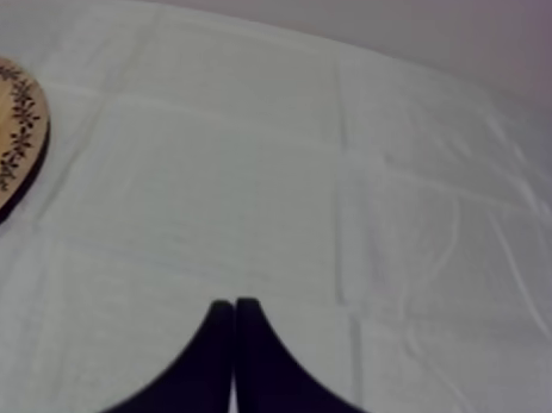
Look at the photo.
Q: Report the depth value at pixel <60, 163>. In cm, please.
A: 33.7 cm
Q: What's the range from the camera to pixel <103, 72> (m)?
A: 0.432 m
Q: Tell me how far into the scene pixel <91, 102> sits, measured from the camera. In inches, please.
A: 15.5 in
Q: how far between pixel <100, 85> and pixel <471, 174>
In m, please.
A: 0.404 m
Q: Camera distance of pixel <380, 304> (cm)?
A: 33.8 cm
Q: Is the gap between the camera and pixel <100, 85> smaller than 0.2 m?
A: No
